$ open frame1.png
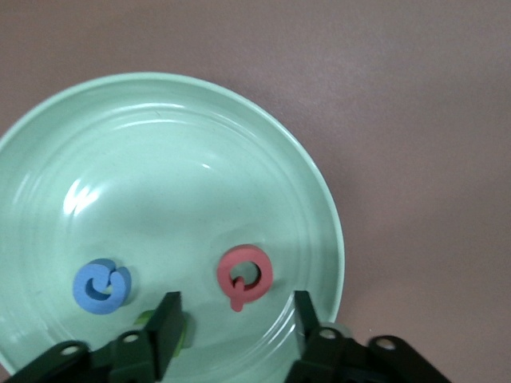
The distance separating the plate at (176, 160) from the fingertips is 8.7 cm.
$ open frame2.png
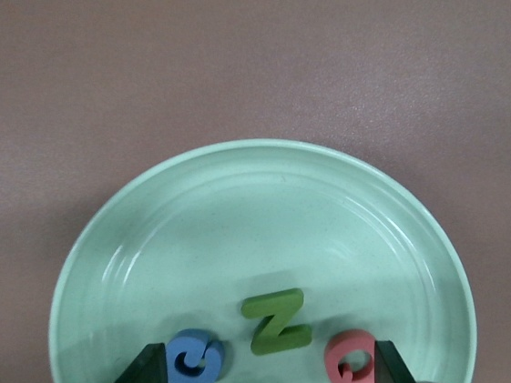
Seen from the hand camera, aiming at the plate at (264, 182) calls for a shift up.
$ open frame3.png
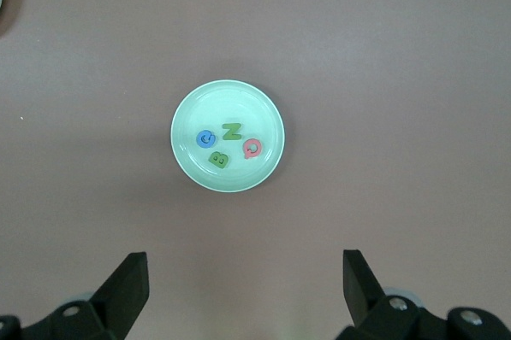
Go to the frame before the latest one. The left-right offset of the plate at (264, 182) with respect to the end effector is 0.3 cm left.
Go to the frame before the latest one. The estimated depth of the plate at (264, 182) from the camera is 17.0 cm.
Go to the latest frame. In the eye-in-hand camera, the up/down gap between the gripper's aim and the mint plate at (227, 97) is 8.0 cm up.
